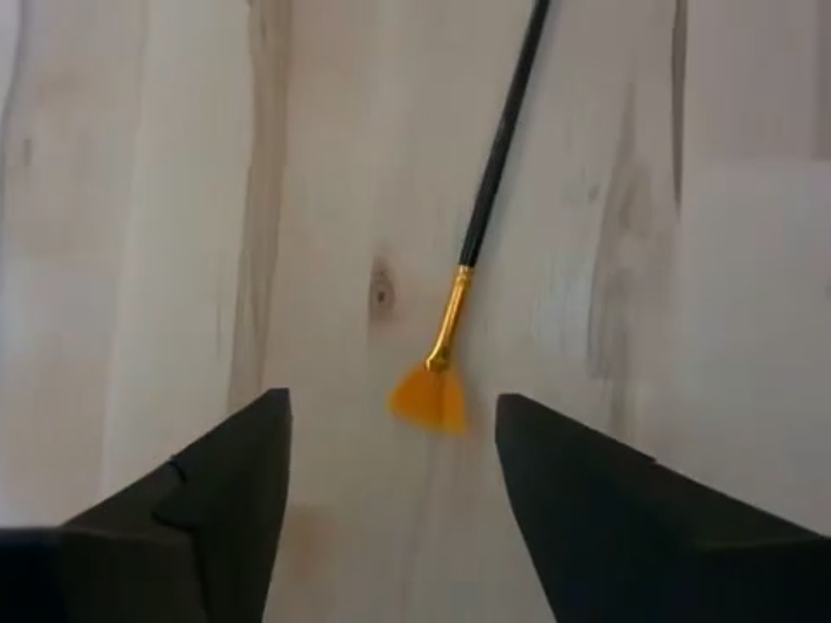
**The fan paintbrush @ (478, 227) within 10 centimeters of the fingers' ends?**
yes

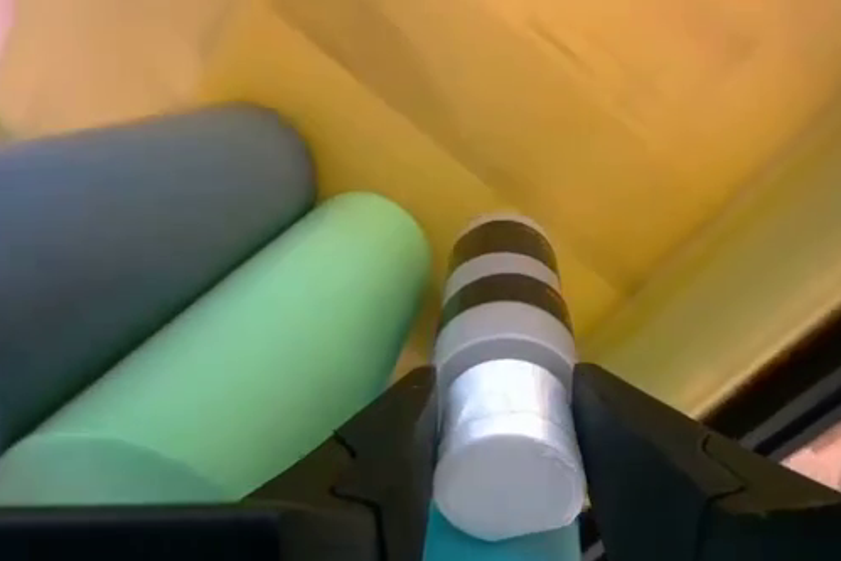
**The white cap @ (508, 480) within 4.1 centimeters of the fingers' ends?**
yes

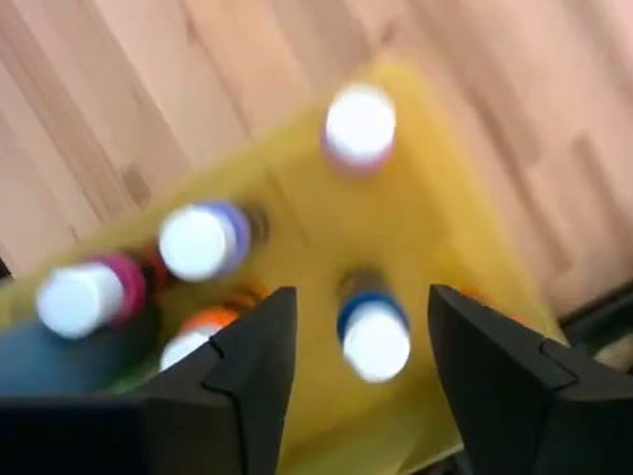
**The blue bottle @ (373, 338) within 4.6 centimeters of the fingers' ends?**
no

